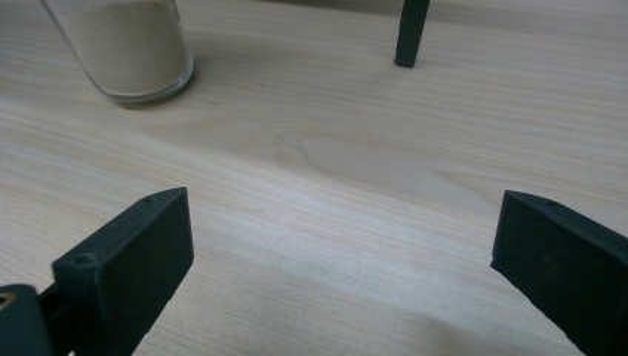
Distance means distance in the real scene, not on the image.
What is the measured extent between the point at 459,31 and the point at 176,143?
297 millimetres

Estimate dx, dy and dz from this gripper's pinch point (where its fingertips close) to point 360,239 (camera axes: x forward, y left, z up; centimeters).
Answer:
(6.9, -1.8, -2.8)

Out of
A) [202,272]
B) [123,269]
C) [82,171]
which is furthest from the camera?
[82,171]

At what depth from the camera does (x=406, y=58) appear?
28.6 cm

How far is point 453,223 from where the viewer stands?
0.187 meters

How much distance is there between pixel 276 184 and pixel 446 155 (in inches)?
4.68

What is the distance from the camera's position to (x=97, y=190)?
0.681 ft

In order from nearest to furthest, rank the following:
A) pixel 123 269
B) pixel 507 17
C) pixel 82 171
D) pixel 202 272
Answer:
pixel 123 269 < pixel 202 272 < pixel 82 171 < pixel 507 17

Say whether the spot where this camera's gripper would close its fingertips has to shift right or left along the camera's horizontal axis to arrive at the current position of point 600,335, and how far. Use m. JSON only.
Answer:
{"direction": "right", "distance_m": 0.052}

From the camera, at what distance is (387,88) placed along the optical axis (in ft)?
0.901

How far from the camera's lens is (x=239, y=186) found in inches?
8.18

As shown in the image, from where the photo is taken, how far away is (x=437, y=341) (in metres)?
0.145

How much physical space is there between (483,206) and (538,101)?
12.9cm

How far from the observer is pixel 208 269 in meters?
0.171

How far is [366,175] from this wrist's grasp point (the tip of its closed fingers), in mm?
103

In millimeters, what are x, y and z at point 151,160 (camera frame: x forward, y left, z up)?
(224, 113, 12)

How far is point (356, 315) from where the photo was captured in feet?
0.504

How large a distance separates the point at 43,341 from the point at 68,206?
0.625 feet

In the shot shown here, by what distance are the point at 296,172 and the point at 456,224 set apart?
10.3 centimetres

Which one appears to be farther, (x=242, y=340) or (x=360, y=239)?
(x=360, y=239)

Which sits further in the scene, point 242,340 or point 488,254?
point 488,254

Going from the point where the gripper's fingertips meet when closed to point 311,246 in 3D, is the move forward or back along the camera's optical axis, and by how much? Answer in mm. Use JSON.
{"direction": "forward", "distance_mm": 66}

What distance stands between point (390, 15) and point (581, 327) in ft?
1.172

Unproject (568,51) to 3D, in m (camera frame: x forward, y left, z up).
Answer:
(0.303, -0.242, 0.120)

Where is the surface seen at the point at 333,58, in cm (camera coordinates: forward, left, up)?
(30.6, -2.0, 11.3)

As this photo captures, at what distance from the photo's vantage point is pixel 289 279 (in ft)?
0.545

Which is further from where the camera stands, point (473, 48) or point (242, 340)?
point (473, 48)
